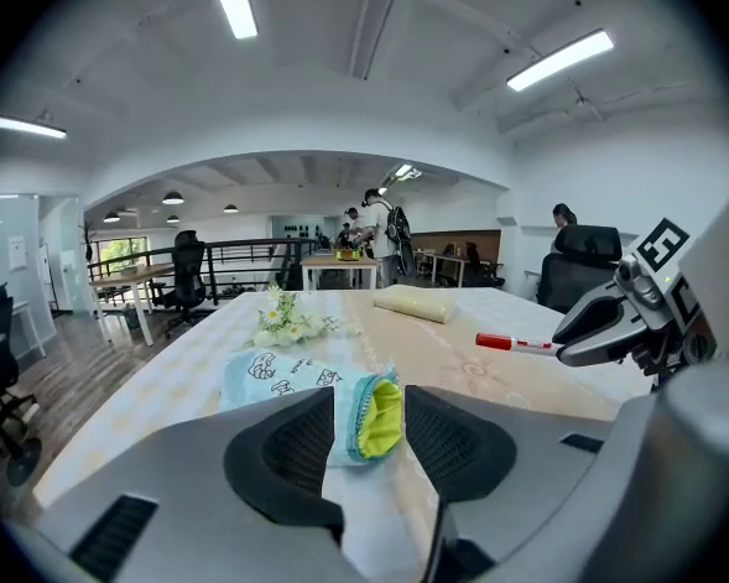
**Question:** does the camera sit more than 3.5 metres from point x=379, y=128
True or false?
**Answer:** false

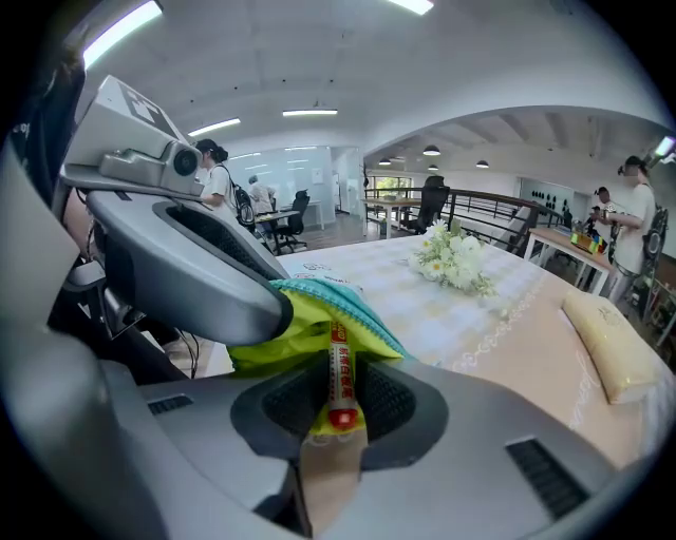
**Question:** does the camera sit more than 0.021 metres from point x=241, y=343
True or false?
**Answer:** true

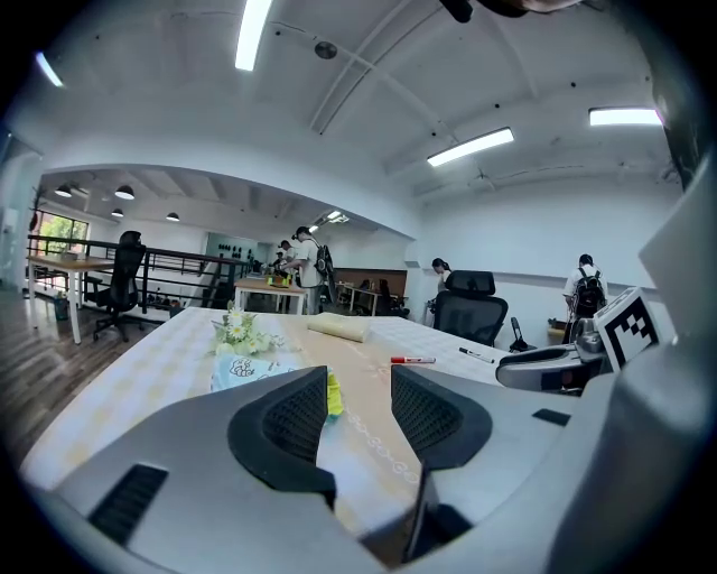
**Question:** does the camera sit more than 10 metres from point x=346, y=223
True or false?
**Answer:** false

